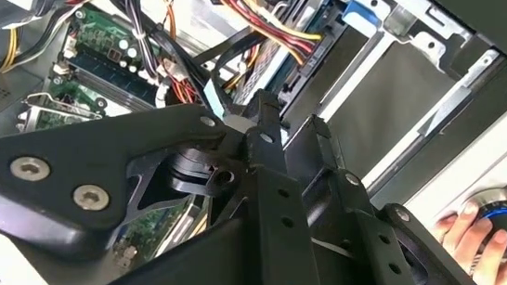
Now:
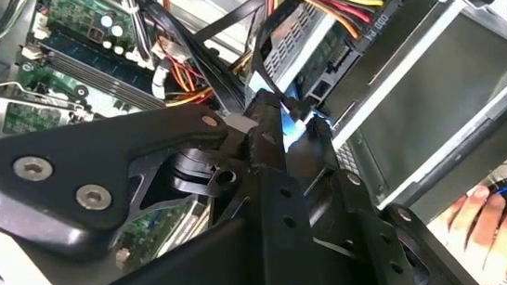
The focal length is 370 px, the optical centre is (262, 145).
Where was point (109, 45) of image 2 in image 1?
[124, 64]
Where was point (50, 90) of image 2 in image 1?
[75, 101]
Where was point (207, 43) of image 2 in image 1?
[208, 64]
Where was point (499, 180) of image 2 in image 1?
[489, 203]
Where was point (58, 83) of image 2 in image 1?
[82, 95]
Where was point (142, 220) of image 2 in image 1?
[149, 221]
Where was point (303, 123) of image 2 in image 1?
hidden
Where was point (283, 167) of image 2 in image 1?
on the gripper
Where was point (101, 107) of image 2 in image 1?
hidden
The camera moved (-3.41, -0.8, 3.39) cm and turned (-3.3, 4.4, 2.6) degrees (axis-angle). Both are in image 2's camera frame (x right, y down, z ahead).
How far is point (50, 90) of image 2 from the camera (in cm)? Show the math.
In image 1: (75, 101)
Lens distortion: small
Corrected for the turn = (75, 101) rotated by (3.3, -4.4, -2.6) degrees = (34, 86)
Shift in x = 34 - 50 = -16 px
Pixels from centre = 34 - 262 = -228 px
Depth = (focal length * move right - pixels from centre * move ahead) / shift = (370 * (-3.41) - (-228) * 3.39) / (-16) = (-1261.7 - (-772.92)) / (-16) = -488.78 / (-16) = 30.5 cm
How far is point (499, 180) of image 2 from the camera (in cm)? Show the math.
In image 1: (489, 203)
Lens distortion: small
Corrected for the turn = (489, 203) rotated by (3.3, -4.4, -2.6) degrees = (452, 170)
Shift in x = 452 - 499 = -47 px
Pixels from centre = 452 - 262 = 190 px
Depth = (focal length * move right - pixels from centre * move ahead) / shift = (370 * (-3.41) - 190 * 3.39) / (-47) = (-1261.7 - 644.1) / (-47) = -1905.8 / (-47) = 40.5 cm
